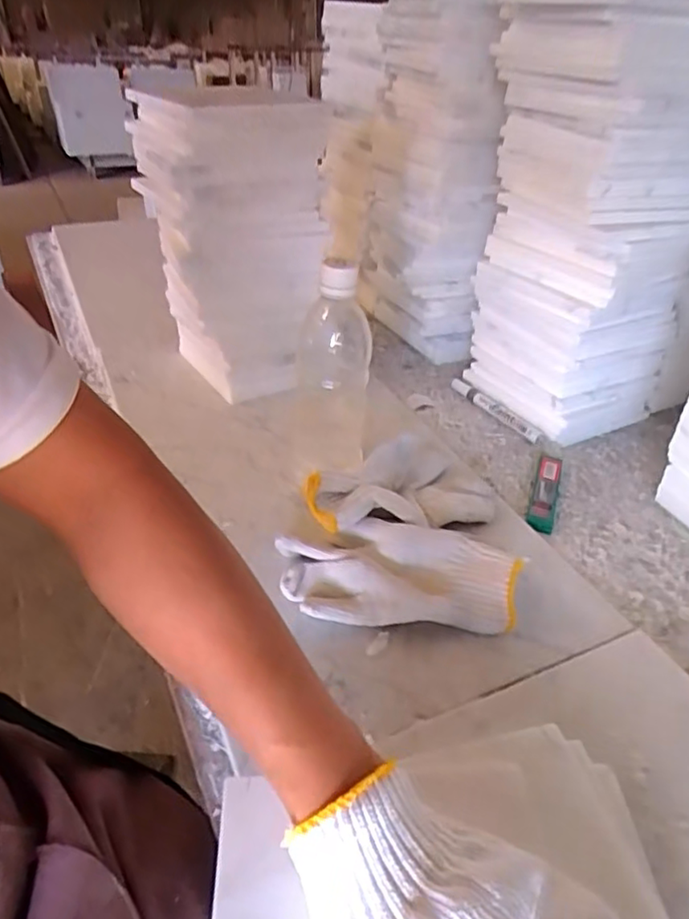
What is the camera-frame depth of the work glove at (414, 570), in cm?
47.9
